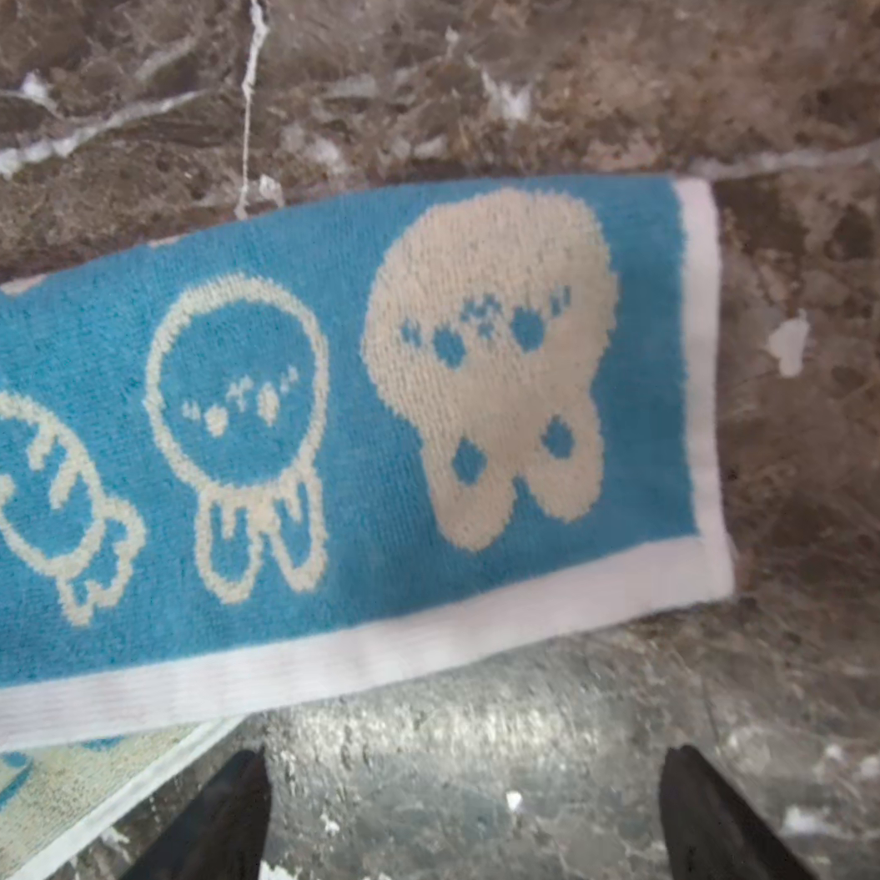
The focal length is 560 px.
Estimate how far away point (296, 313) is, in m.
0.12
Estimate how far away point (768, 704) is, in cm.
12.7
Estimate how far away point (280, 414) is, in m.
0.13
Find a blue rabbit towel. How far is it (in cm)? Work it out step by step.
Pixel: (317, 450)
Endpoints: (137, 247), (233, 715)
Apparent size = sqrt((233 - 137)**2 + (715 - 247)**2) = 478 px
True size ~ 10.5 cm
Depth = focal length * true size / apparent size = 560 * 10.5 / 478 = 12.3 cm
